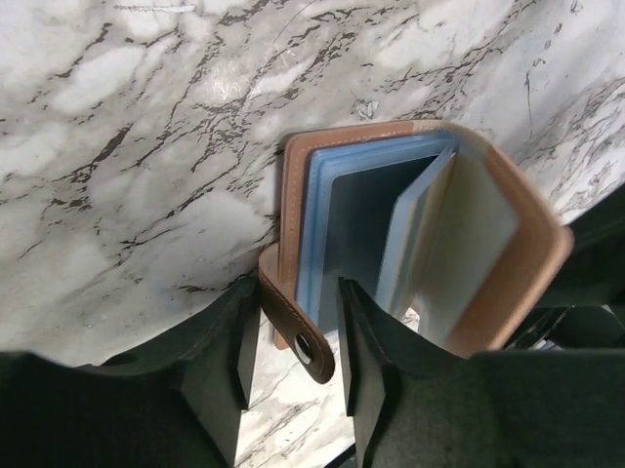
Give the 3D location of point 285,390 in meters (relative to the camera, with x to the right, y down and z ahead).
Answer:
(-0.017, 0.084, 0.212)

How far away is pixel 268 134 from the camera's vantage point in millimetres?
123

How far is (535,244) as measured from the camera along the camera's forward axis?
4.77 inches

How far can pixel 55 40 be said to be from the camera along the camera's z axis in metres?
0.083

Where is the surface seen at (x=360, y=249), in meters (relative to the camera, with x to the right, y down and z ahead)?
(0.019, 0.004, 0.163)

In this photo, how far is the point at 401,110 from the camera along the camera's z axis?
149mm

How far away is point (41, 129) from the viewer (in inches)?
3.53

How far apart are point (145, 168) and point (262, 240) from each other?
5.1 cm

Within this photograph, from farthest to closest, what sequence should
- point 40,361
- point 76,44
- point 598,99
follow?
point 598,99 > point 76,44 > point 40,361

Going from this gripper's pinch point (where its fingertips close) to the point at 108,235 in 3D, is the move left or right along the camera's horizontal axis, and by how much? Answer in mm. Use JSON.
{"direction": "left", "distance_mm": 54}

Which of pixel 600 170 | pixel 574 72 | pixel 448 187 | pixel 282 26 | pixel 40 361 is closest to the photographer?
pixel 40 361

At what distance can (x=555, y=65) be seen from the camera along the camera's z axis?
7.44 inches

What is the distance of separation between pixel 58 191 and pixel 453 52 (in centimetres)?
14.3

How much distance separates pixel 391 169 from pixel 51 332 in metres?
0.128

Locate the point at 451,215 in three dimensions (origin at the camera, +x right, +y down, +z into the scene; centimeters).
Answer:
(5.8, -1.0, 16.3)

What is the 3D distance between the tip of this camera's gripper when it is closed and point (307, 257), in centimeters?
1.2

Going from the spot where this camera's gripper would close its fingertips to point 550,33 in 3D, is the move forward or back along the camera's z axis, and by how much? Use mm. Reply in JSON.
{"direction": "forward", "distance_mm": 24}

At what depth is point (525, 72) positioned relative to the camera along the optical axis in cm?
17.9

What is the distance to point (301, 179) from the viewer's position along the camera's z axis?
5.23 inches

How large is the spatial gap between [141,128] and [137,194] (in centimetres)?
2.0

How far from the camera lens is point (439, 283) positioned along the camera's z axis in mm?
173

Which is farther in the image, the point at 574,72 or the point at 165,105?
the point at 574,72

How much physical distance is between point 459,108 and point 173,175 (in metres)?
0.124

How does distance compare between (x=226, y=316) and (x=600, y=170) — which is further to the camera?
(x=600, y=170)

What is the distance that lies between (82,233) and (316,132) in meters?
0.078

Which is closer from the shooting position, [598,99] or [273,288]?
[273,288]

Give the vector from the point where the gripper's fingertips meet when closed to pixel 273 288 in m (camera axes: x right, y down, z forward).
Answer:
(-0.008, -0.001, -0.013)
